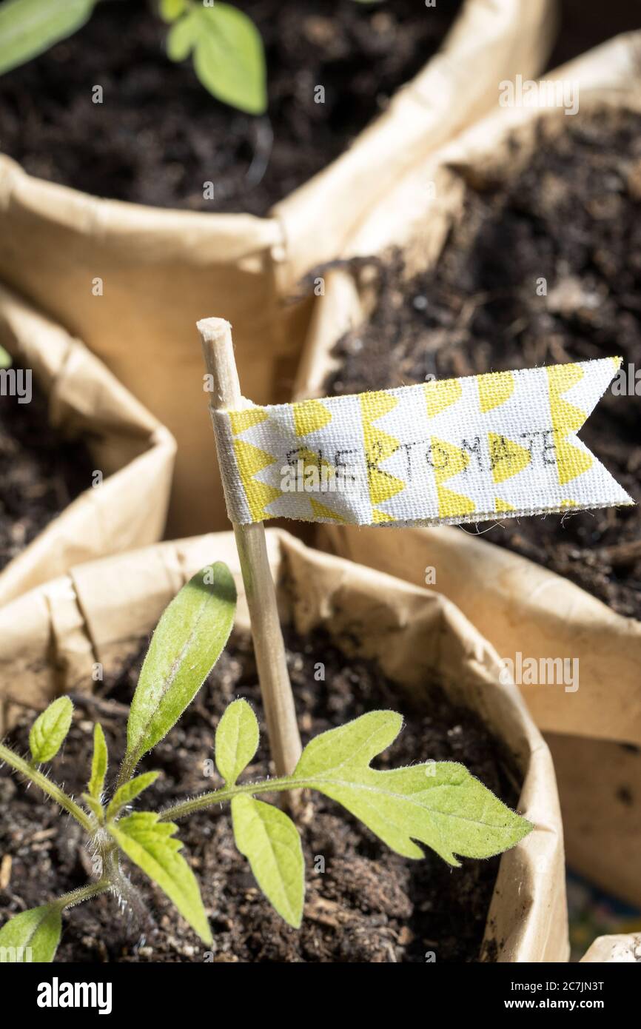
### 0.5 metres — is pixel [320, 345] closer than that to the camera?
yes

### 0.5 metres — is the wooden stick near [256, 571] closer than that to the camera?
yes

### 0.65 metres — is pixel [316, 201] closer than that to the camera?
yes

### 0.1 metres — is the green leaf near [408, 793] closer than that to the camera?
no

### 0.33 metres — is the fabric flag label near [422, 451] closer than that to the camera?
yes

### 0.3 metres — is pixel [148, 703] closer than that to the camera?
yes

